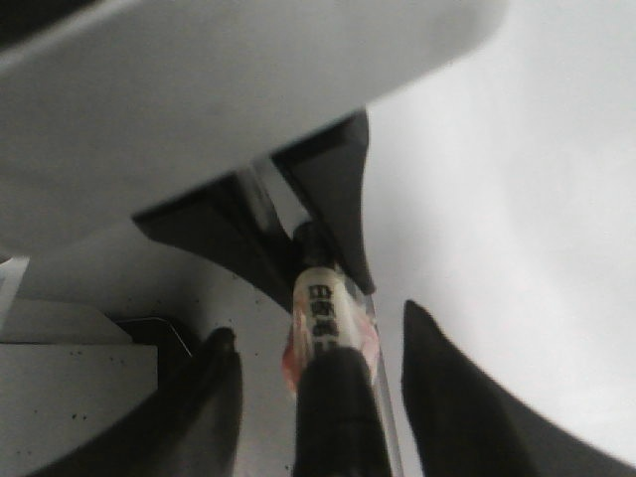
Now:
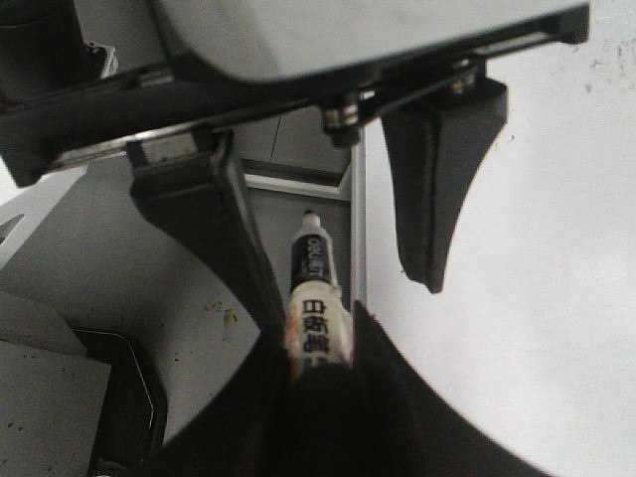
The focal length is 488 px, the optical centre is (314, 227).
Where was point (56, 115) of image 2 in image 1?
moved
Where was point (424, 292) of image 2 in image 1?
[412, 219]
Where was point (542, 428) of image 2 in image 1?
[533, 322]
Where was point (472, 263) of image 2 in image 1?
[450, 182]
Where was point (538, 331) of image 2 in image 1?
[517, 233]
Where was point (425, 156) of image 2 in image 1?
moved
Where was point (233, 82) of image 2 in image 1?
moved
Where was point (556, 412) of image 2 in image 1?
[543, 305]
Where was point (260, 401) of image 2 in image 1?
on the gripper
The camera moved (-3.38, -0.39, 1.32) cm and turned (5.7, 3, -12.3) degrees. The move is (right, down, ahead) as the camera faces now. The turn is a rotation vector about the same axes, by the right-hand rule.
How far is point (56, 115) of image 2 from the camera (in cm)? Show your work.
In image 1: it moved, so can't triangulate
Depth by eye ≈ 11.5 cm
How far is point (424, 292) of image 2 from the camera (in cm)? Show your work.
In image 1: (412, 219)
Lens distortion: small
Without the rotation = (412, 219) rotated by (-5.7, -3, 12.3) degrees = (381, 285)
Parallax in x = 381 - 424 = -43 px
Pixels from centre = 381 - 314 = 67 px
Depth = (focal length × move right - pixels from centre × move ahead) / parallax = (488 × (-3.38) - 67 × 1.32) / (-43) = (-1649.44 - 88.44) / (-43) = -1737.88 / (-43) = 40.4 cm
